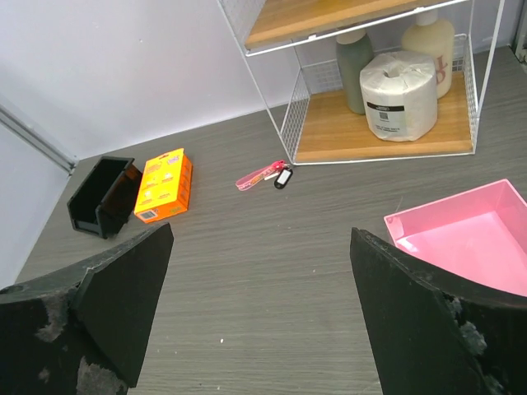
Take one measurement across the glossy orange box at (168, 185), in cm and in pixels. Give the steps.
True size ≈ 11.4 cm
Edge pixels: (140, 182), (190, 188)
Size in pixels = √((190 − 140)² + (188 − 182)²) = 50 px
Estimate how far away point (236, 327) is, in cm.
48.3
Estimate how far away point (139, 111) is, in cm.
81.8
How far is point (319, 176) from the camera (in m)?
0.582
